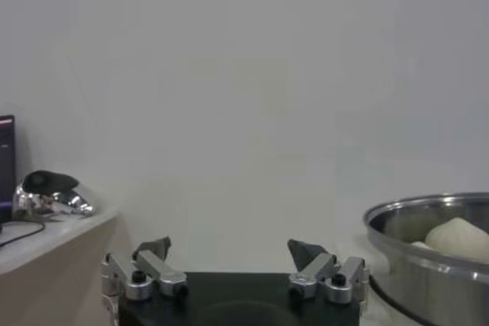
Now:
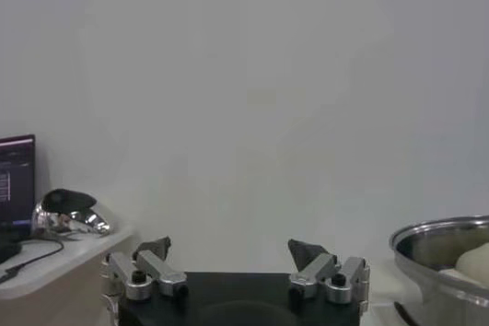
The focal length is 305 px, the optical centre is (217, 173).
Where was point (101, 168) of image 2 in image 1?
[84, 150]
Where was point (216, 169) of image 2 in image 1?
[200, 151]
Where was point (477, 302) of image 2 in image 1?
[440, 269]
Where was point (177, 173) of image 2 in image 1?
[160, 155]
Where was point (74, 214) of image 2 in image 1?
[56, 195]
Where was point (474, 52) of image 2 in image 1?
[453, 35]
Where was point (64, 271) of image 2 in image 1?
[45, 250]
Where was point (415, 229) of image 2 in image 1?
[389, 207]
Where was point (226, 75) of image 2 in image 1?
[209, 55]
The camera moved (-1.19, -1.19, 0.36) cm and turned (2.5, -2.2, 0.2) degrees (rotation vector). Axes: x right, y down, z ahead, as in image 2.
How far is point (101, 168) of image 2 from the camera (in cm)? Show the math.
Match in image 1: (84, 150)
Lens distortion: small
Corrected for the turn = (84, 150) rotated by (-2.5, 2.2, -0.2) degrees = (98, 164)
Parallax in y = 164 - 168 = -4 px, too small to triangulate
Depth by eye ~ 80.1 cm
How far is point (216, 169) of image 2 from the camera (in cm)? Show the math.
Match in image 1: (200, 151)
Lens distortion: small
Corrected for the turn = (200, 151) rotated by (-2.5, 2.2, -0.2) degrees = (212, 164)
Parallax in y = 164 - 169 = -5 px, too small to triangulate
Depth by eye ~ 72.9 cm
